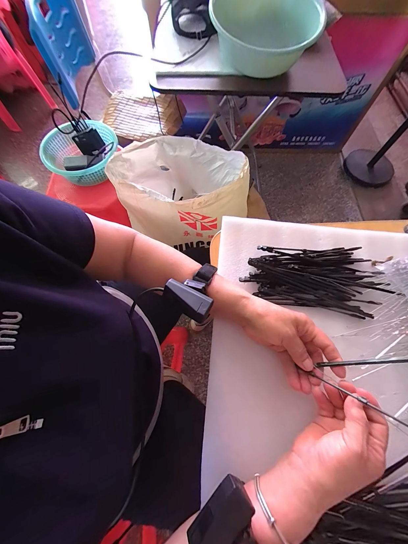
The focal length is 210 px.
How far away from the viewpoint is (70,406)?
19.9cm

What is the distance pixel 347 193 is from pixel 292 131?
523 mm

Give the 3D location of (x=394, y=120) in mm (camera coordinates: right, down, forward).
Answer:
(1342, -1070, 1506)

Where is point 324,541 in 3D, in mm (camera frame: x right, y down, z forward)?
(138, 309, 244)

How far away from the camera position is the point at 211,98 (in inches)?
43.05

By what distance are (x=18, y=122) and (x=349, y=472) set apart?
2.55 m

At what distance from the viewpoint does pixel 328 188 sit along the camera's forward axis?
136.3 centimetres

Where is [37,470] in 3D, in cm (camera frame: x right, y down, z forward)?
(-13.2, 15.7, 16.9)

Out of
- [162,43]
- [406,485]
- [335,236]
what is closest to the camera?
[406,485]

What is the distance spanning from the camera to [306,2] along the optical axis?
0.57m

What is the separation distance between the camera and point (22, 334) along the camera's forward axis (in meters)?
0.17

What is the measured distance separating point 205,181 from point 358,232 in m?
0.49

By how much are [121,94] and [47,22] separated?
348mm

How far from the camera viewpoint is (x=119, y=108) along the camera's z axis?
1.01 m

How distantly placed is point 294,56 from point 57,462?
92.2 centimetres

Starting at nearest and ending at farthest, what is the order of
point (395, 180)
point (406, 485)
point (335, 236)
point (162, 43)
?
point (406, 485)
point (335, 236)
point (162, 43)
point (395, 180)

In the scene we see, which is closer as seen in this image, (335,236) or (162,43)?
(335,236)

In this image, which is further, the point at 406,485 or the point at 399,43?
the point at 399,43

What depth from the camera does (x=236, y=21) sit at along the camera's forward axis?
58.9cm

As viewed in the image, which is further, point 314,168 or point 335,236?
point 314,168

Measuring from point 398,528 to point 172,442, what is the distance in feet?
1.56

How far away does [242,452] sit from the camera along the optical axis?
294 mm

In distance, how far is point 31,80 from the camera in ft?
5.86
